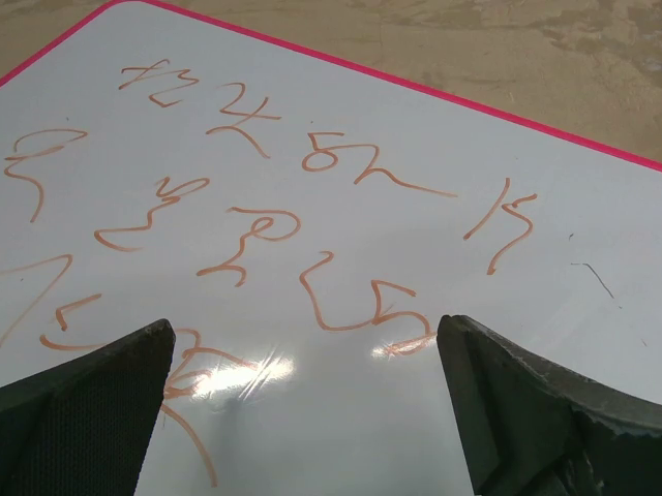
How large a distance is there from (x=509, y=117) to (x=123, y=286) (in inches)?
9.15

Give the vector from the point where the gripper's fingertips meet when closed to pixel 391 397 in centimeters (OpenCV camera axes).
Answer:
(3.0, 3.5, 3.1)

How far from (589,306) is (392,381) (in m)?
0.10

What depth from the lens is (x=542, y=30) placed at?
12.16 inches

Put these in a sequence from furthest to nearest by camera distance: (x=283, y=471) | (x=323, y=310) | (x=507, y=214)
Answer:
1. (x=507, y=214)
2. (x=323, y=310)
3. (x=283, y=471)

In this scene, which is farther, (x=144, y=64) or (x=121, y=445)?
(x=144, y=64)

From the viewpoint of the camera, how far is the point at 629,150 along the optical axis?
9.68 inches

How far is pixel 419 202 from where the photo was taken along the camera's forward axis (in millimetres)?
231

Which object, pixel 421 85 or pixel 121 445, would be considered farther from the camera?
pixel 421 85

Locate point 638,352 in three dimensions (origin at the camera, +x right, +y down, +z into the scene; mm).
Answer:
(130, 44, 183)

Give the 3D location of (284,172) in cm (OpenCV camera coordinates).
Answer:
(-2.5, -4.2, 24.6)

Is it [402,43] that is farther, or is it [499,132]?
[402,43]

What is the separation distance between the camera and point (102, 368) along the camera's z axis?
0.320 feet

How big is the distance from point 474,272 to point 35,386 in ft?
0.57

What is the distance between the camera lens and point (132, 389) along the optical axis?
11.0cm

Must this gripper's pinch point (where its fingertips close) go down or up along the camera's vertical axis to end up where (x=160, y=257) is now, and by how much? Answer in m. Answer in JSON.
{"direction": "up", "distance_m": 0.021}

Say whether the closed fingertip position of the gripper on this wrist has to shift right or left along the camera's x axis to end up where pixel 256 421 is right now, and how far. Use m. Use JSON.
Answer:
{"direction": "left", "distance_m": 0.024}

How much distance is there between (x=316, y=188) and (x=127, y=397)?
0.506 ft

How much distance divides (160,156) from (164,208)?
0.04 m

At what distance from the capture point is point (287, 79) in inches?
11.35

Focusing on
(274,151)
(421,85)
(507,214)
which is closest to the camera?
(507,214)

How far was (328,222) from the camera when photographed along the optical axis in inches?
8.93

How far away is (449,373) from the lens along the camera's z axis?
0.14 meters

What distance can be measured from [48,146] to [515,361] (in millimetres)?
283

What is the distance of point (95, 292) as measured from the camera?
0.21 m

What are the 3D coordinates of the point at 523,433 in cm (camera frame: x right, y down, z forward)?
(3.8, 3.7, 8.7)

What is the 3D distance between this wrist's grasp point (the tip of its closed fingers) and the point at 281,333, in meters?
0.05
